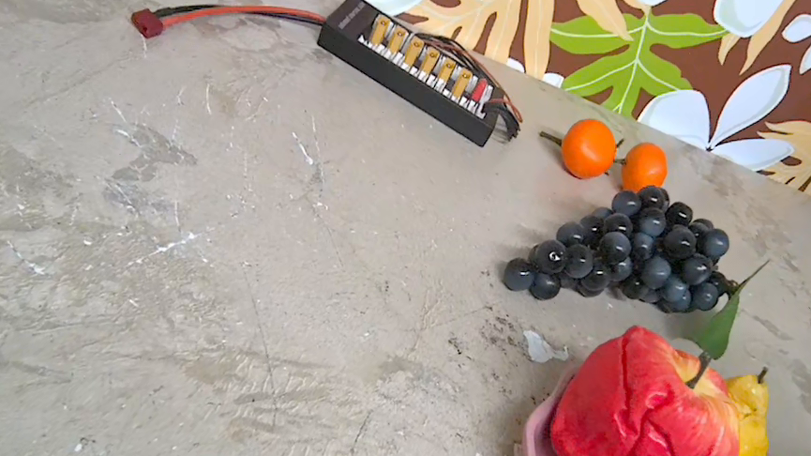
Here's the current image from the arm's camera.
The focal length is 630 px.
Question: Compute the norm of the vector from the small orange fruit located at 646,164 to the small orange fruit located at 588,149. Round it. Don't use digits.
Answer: Six centimetres

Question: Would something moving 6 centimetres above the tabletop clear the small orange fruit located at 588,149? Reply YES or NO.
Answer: YES

